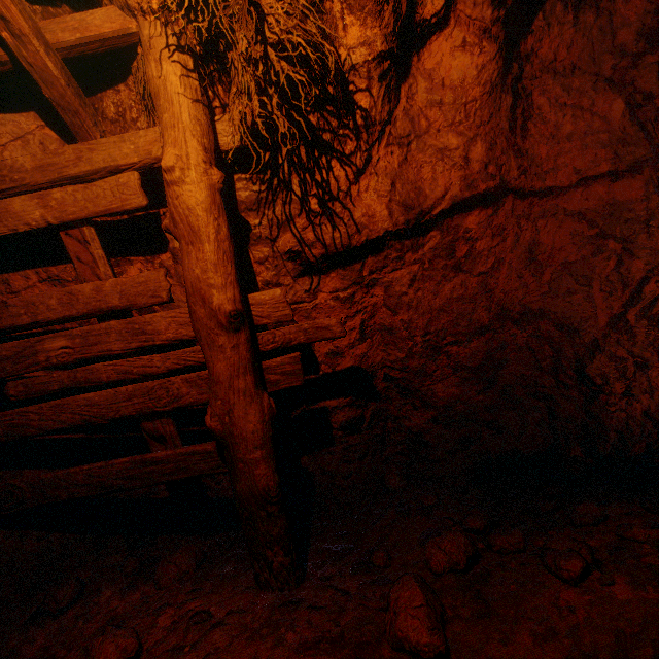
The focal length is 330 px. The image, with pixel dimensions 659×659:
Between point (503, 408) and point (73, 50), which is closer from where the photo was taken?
point (73, 50)

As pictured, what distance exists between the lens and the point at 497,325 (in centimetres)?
304

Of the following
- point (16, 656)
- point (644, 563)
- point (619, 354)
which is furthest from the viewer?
point (619, 354)

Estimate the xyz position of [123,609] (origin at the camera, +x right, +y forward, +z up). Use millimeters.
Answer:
(-1470, 2346, -1990)

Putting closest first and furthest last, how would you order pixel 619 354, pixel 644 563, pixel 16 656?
pixel 644 563
pixel 16 656
pixel 619 354

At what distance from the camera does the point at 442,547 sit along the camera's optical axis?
219cm

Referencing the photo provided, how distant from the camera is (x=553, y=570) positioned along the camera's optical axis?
1.94 m

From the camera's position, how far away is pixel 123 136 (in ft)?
7.72

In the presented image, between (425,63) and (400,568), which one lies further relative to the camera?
(425,63)

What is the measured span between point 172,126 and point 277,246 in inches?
41.6

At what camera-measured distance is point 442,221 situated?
277 centimetres

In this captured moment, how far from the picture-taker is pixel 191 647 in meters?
1.83

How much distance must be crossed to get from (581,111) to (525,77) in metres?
0.57

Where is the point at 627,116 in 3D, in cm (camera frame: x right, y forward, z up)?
(245, 271, 175)

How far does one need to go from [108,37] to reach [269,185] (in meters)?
1.32

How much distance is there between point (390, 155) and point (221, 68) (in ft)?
4.54

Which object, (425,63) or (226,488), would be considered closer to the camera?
(425,63)

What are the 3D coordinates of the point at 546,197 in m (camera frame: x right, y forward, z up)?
(1.90, 2.88, 1.16)

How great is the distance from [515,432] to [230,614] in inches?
112

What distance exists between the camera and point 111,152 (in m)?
2.36

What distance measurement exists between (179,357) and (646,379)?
13.1 feet

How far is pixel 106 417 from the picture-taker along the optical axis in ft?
8.08

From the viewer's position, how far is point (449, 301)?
292 centimetres
